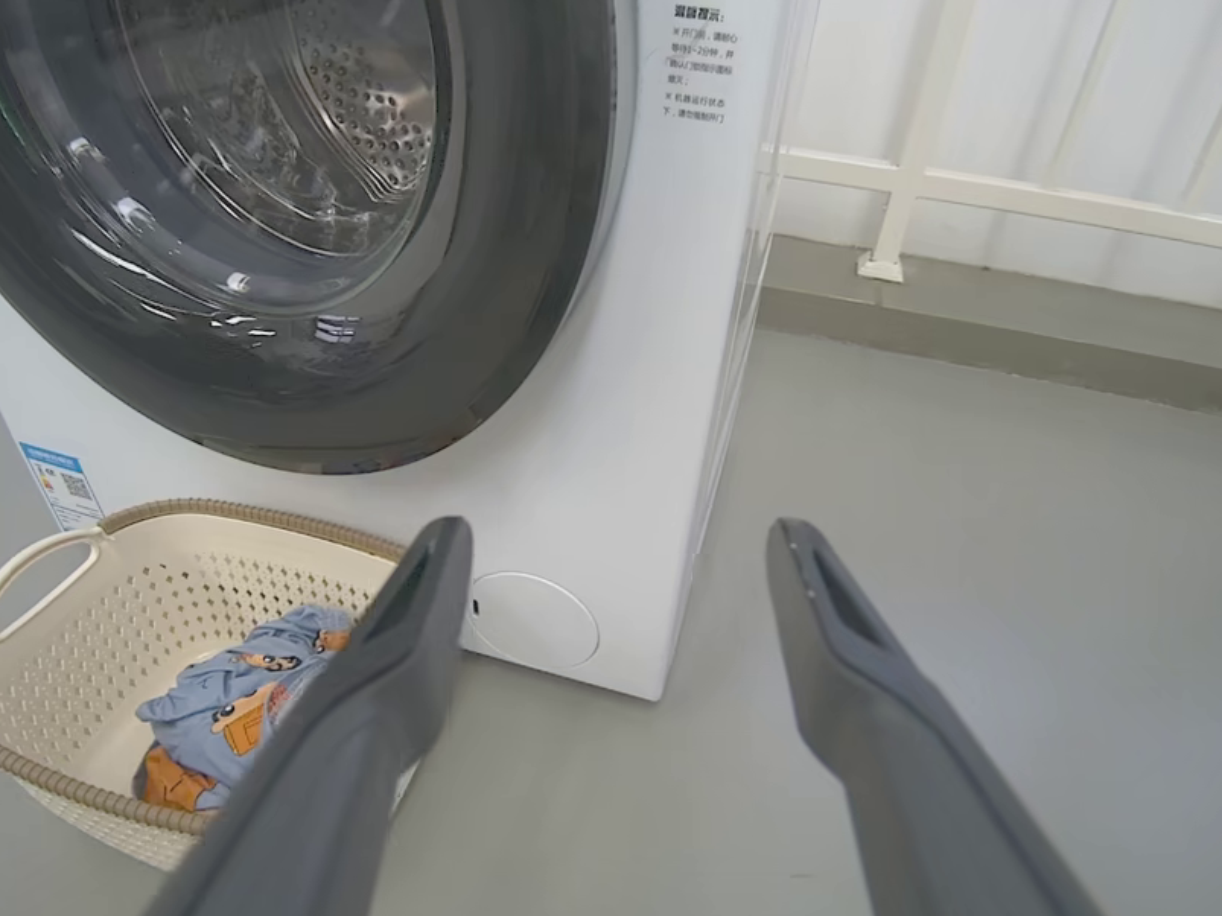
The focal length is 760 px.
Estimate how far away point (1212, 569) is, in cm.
75.9
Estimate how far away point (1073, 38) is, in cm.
96.1
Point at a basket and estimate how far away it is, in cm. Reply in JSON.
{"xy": [200, 566], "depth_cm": 58.9}
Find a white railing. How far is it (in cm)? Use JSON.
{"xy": [903, 178], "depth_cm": 106.5}
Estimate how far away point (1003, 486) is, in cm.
86.2
